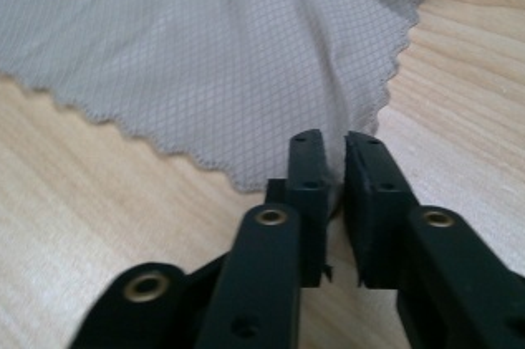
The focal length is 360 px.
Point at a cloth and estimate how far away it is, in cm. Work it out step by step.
Position in the image: (221, 48)
Opposite edges: (0, 71), (394, 71)
Size in the image = 394 - 0 = 394 px
Actual size ≈ 14.4 cm
Distance = focal length * actual size / size in the image = 360 * 14.4 / 394 = 13.2 cm
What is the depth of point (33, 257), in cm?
10.3
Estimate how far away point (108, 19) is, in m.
0.141
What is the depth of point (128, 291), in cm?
5.6
